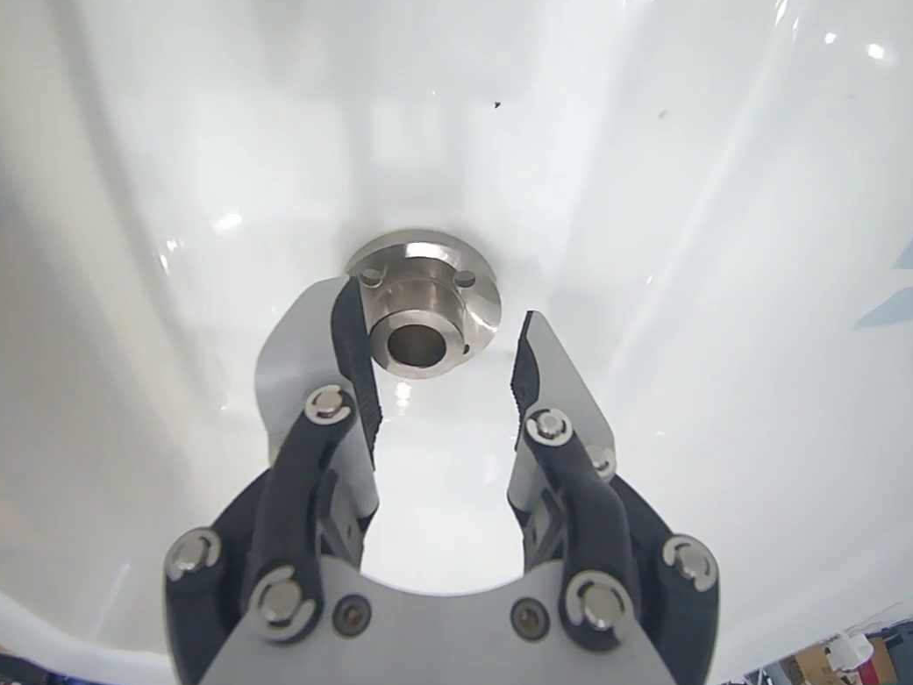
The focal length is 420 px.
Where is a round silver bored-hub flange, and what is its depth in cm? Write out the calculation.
Location: (429, 290)
Edge pixels: (408, 229), (449, 369)
Apparent size = sqrt((449 - 408)^2 + (369 - 229)^2) = 146 px
Physical size: about 4.6 cm
Depth = focal length * physical size / apparent size = 420 * 4.6 / 146 = 13.2 cm
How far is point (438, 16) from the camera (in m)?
0.096
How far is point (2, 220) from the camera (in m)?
0.113
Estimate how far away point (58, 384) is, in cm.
13.6
